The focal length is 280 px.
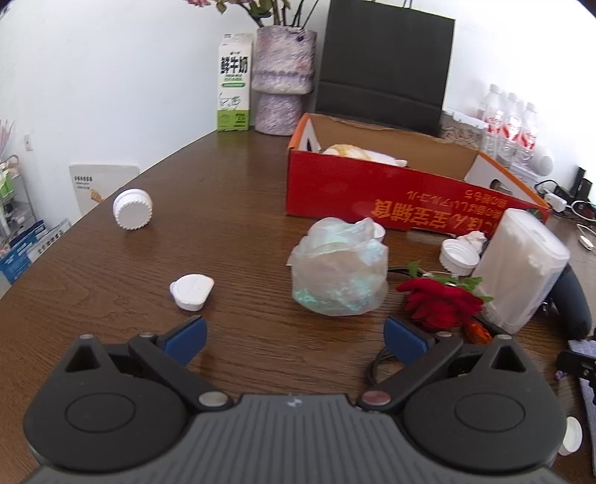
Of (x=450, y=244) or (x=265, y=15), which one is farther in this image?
(x=265, y=15)

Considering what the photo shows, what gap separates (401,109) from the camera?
0.47 metres

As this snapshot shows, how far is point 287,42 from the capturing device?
425mm

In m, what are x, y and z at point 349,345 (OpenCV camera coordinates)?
(0.034, 0.060, 0.166)

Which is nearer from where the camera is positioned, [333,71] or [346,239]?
[346,239]

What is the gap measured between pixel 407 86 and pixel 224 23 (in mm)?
467

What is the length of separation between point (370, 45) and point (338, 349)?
1.745 ft

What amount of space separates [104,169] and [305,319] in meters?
1.00

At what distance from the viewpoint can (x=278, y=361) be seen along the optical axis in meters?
0.15

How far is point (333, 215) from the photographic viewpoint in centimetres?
27.7

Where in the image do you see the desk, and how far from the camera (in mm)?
[242,208], 292 mm

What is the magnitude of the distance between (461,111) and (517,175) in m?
0.20

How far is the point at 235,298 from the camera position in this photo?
0.19 m

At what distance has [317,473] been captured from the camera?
0.123 feet

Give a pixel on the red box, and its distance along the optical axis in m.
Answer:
(372, 190), 0.253 m

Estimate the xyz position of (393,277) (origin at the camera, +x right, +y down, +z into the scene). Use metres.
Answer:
(0.081, 0.023, 0.221)

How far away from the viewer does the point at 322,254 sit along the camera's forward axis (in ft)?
0.50

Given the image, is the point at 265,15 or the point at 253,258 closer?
the point at 253,258

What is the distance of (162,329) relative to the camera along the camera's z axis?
0.16 meters
